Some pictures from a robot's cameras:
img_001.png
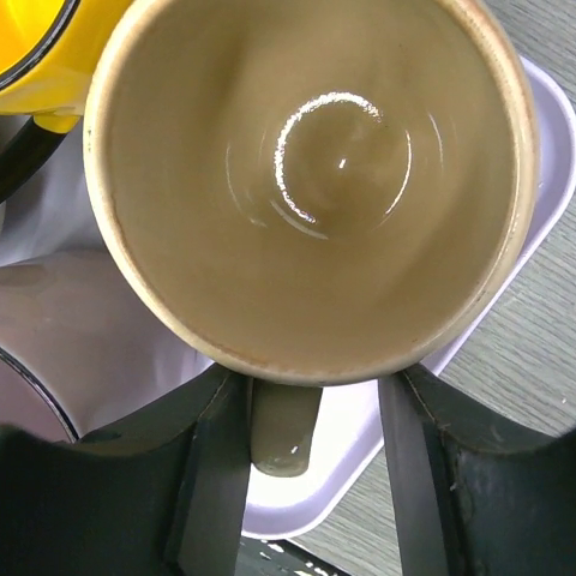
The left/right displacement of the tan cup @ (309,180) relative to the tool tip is 0.1 in left.
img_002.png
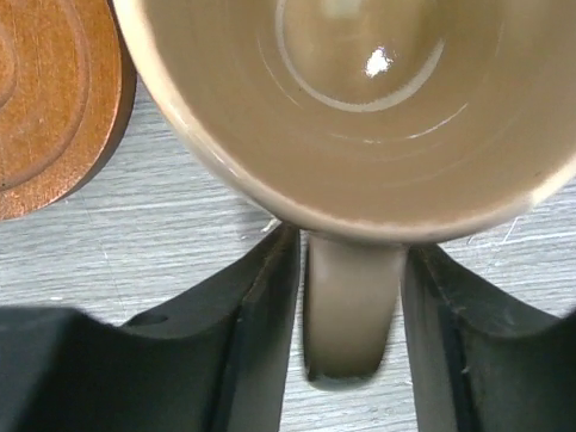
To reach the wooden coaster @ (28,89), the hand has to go left.
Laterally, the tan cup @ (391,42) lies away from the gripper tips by 0.5 in right.
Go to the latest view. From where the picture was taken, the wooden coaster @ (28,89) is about 6.0 in away.
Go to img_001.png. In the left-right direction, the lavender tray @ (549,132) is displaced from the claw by 3.0 in right.
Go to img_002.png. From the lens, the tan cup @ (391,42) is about 5.6 in away.
